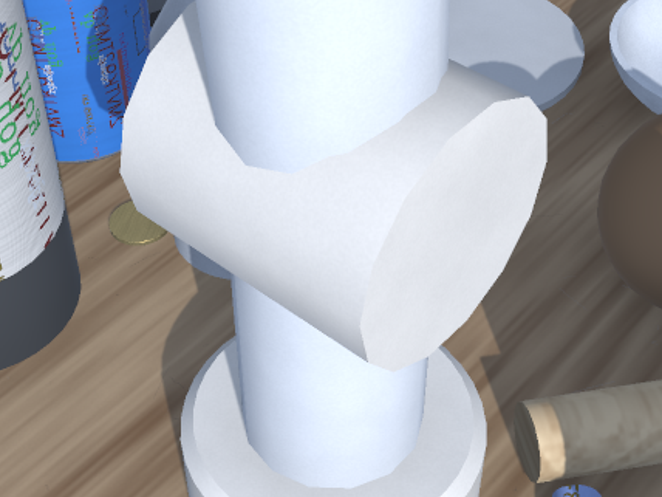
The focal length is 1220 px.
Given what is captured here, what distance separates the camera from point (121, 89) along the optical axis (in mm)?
466

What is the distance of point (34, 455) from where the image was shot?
386 mm

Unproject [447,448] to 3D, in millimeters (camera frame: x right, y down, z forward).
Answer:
(33, 56, 346)

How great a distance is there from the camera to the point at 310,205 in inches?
9.89

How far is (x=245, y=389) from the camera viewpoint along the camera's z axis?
0.329 m

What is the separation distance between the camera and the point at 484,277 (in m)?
0.294

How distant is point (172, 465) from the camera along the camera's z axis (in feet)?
1.258

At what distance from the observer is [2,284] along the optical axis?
386mm

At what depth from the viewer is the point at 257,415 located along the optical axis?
13.00 inches

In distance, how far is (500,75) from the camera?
0.517 meters
